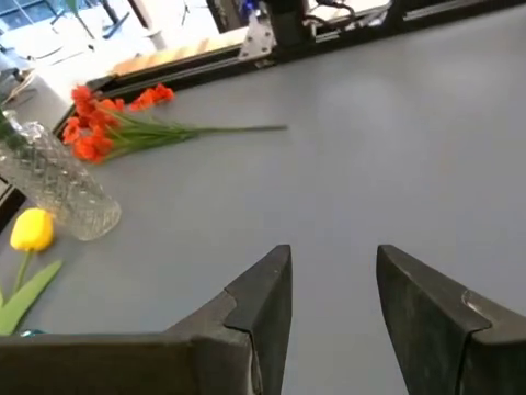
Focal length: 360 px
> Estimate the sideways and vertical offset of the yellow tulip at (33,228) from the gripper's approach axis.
28.6 centimetres to the left, 9.4 centimetres down.
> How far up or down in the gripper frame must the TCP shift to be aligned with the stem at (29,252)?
11.9 centimetres down.
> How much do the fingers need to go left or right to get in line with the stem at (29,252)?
29.3 centimetres to the left.
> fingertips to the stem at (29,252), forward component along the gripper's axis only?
22.5 centimetres.
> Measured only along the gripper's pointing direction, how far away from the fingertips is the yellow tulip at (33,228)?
23.1 centimetres.
